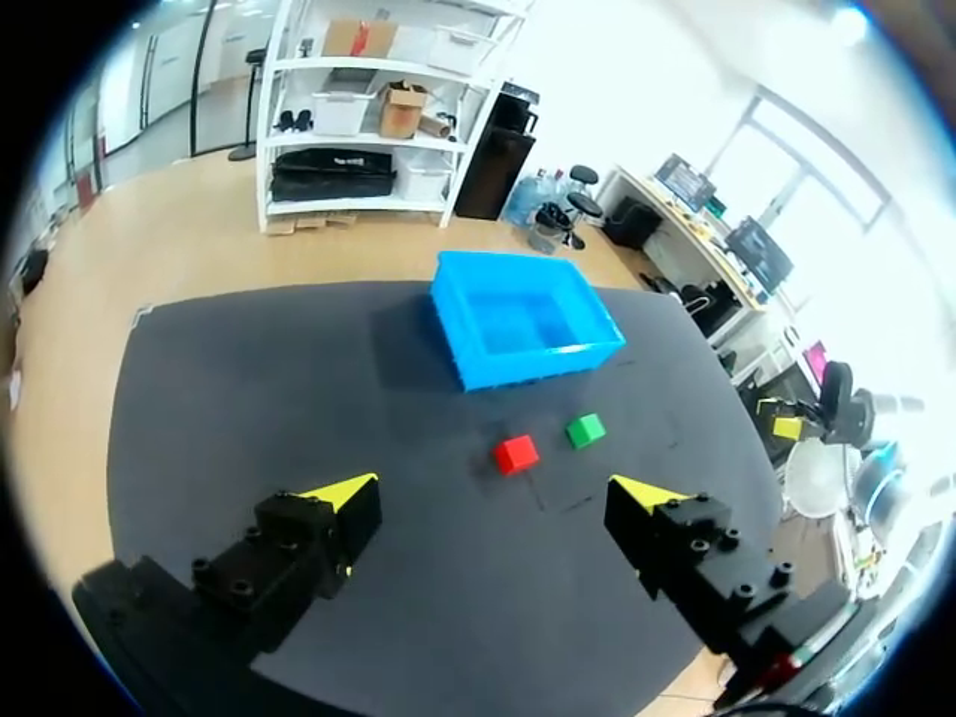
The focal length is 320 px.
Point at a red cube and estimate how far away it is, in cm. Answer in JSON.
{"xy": [516, 454], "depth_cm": 30.2}
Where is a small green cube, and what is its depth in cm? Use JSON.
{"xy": [586, 429], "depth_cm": 35.0}
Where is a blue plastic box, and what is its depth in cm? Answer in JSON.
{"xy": [523, 317], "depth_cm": 45.7}
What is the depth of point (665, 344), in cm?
59.8
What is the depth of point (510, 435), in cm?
34.2
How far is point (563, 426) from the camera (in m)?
0.38
